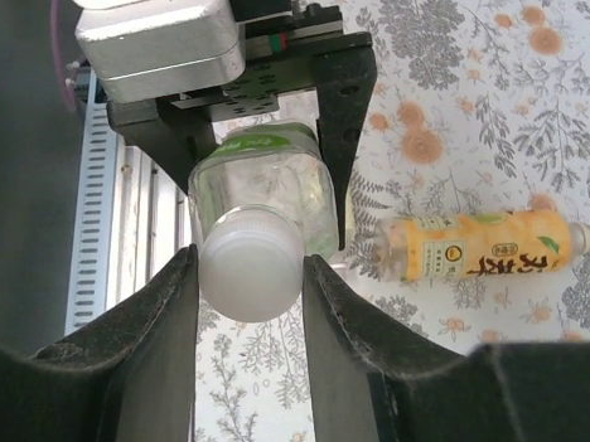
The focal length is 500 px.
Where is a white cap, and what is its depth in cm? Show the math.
Pixel: (251, 255)
Opposite edges: (252, 208), (252, 321)
Apparent size = 321 - 208 = 113 px
Actual size ≈ 3.5 cm
Distance from the camera = focal length × actual size / apparent size = 500 × 3.5 / 113 = 15.5 cm
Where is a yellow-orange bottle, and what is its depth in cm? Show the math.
Pixel: (503, 242)
Opposite edges: (485, 214), (487, 273)
Apparent size = √((487 - 485)² + (273 - 214)²) = 59 px
Actual size ≈ 5.6 cm
Distance from the camera = focal length × actual size / apparent size = 500 × 5.6 / 59 = 47.5 cm
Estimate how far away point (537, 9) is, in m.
0.625
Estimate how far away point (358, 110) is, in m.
0.198
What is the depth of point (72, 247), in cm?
53.4
